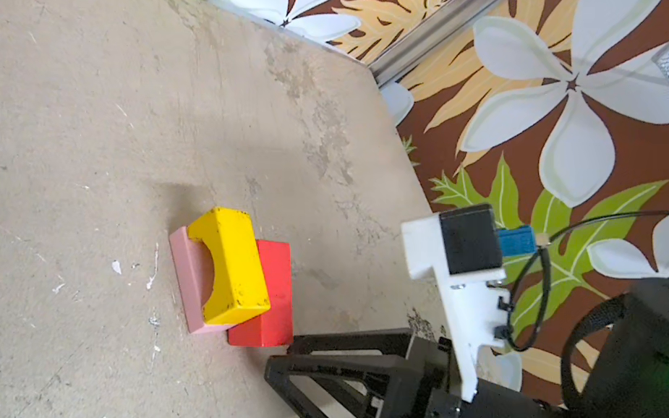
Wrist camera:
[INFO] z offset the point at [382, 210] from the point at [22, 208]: 33.3 cm.
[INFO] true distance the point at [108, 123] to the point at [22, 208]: 8.8 cm.
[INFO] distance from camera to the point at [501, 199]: 71.1 cm.
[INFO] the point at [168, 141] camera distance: 32.7 cm.
